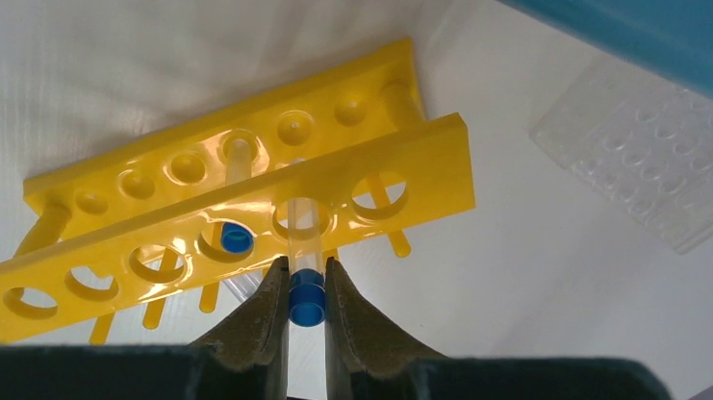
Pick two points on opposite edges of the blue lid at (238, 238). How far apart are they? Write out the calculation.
True size ≈ 1.2 cm
Edge pixels: (220, 238), (252, 238)
Apparent size = 252 - 220 = 32 px
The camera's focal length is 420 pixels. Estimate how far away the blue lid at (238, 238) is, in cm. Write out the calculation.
Depth = focal length * true size / apparent size = 420 * 1.2 / 32 = 15.8 cm
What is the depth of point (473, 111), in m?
0.238
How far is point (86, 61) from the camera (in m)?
0.205
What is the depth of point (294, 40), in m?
0.207
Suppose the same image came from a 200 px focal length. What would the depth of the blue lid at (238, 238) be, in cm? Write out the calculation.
Depth = focal length * true size / apparent size = 200 * 1.2 / 32 = 7.5 cm
